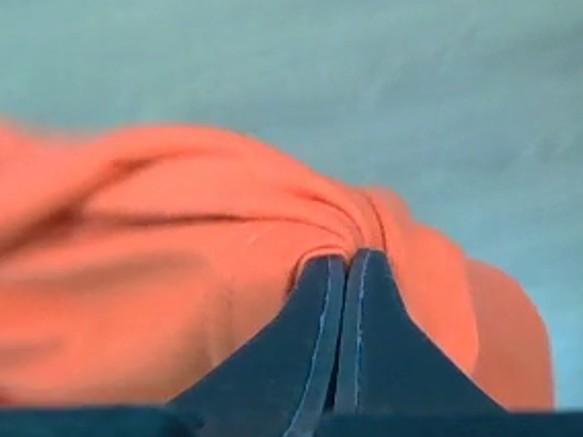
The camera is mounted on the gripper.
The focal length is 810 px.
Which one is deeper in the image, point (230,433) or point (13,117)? point (13,117)
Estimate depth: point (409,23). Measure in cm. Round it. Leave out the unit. 52
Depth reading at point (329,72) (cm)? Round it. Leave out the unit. 51
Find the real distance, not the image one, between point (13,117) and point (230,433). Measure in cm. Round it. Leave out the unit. 49
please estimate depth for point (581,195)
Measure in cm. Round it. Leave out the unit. 47
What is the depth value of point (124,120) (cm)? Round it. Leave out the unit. 51
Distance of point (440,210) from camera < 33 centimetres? No.
